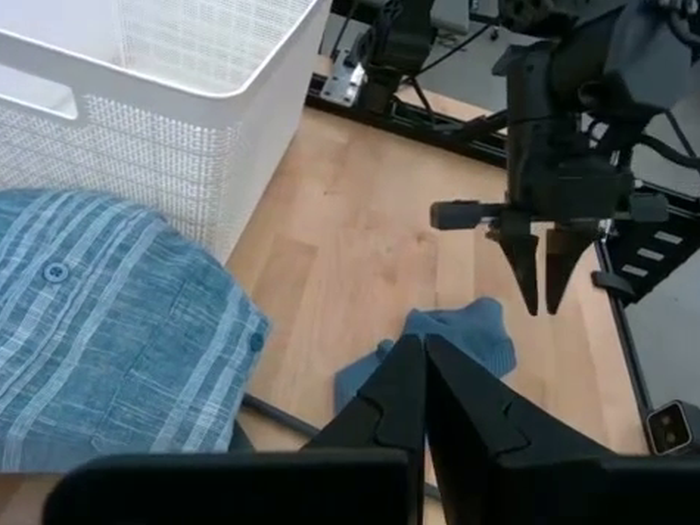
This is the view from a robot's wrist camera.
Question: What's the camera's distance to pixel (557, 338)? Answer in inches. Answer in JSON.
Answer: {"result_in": 20.8}

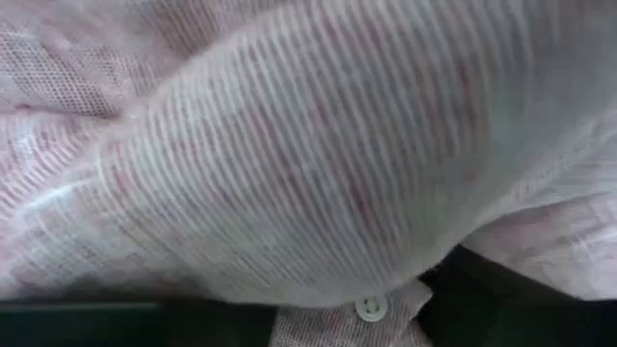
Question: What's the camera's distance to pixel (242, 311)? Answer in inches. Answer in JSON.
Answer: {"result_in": 2.5}

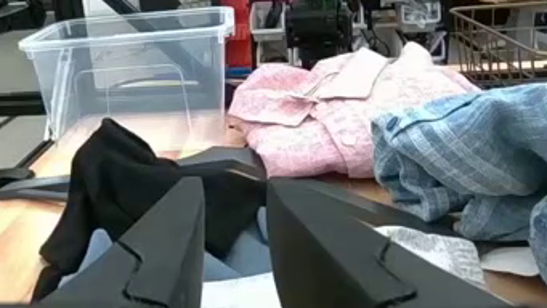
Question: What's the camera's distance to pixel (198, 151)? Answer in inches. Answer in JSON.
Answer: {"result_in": 21.1}

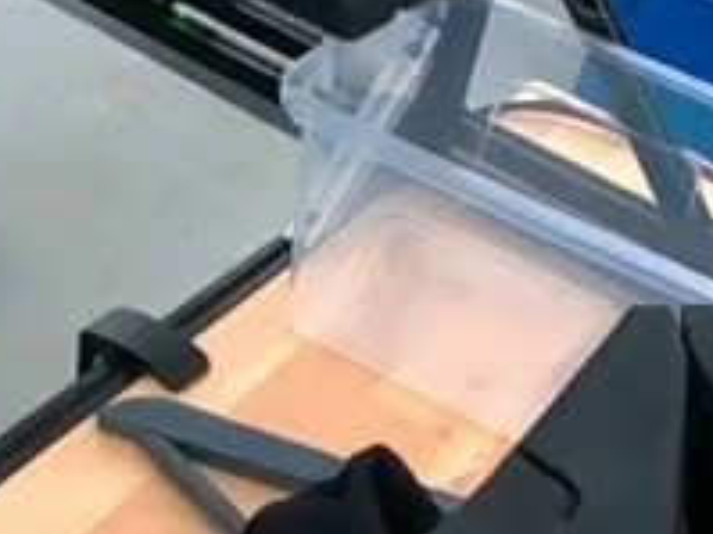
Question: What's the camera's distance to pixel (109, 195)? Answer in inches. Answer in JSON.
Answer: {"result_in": 80.5}

